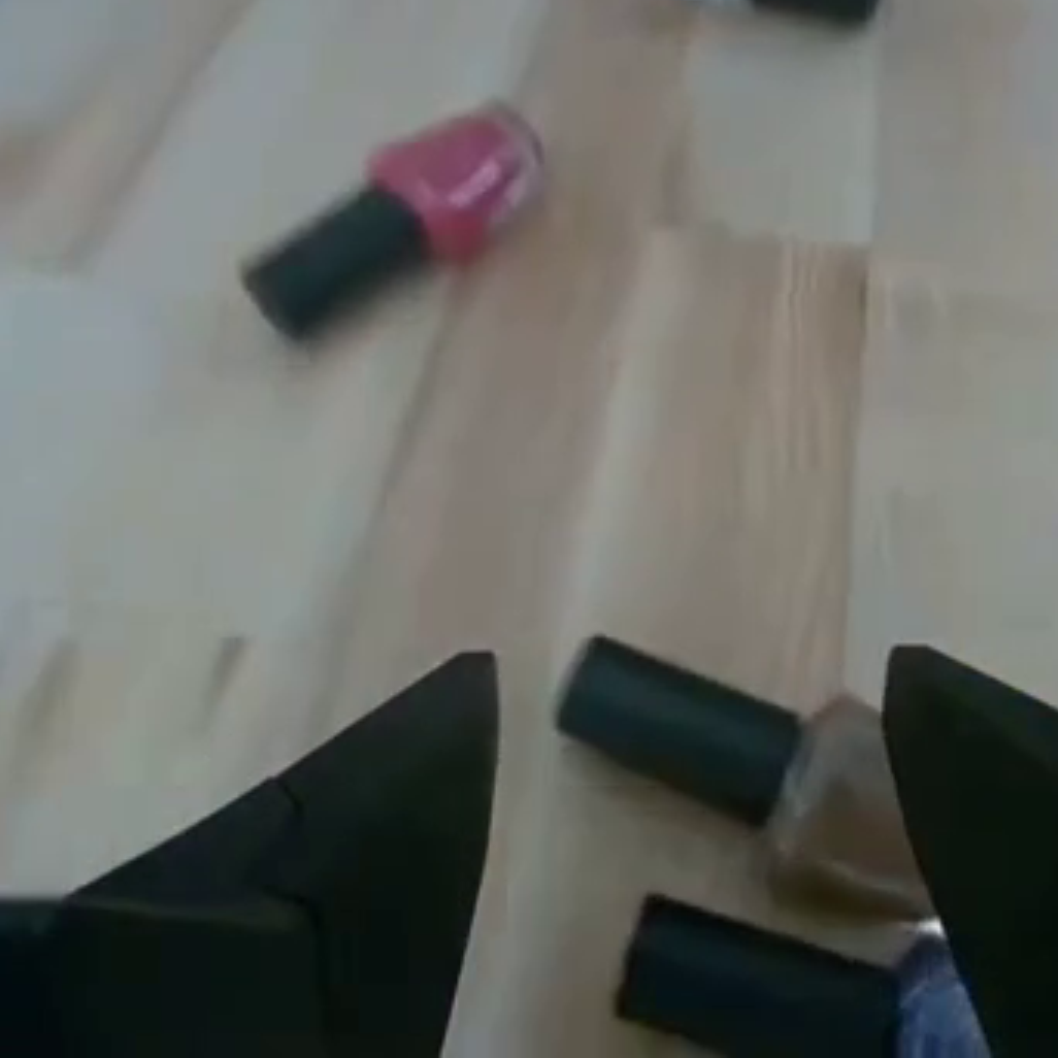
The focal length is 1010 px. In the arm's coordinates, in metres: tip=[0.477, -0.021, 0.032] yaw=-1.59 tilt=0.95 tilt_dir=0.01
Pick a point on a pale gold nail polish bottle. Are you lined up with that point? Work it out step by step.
Pale gold nail polish bottle: pixel (737, 756)
Spot straight below the gripper: (699, 789)
Error right in the picture: about 0.005 m
Error up in the picture: about 0.003 m
Picture right, in the arm's axes = (cos(yaw), sin(yaw)) = (cos(-1.59), sin(-1.59)) = (-0.019, -1.000)
Picture up, in the arm's axes = (-sin(yaw), cos(yaw)) = (1.000, -0.019)
Move = error right * picture right + error up * picture up = 0.005 * (-0.019, -1.000) + 0.003 * (1.000, -0.019) = (0.003, -0.005) m
Goal = tip + move = (0.477, -0.021) + (0.003, -0.005) = (0.480, -0.026) m
Distance to move = sqrt(0.003^2 + (-0.005)^2) = 0.006 m
Lined up (within 0.02 m)? 0.006 < 0.02, so yes
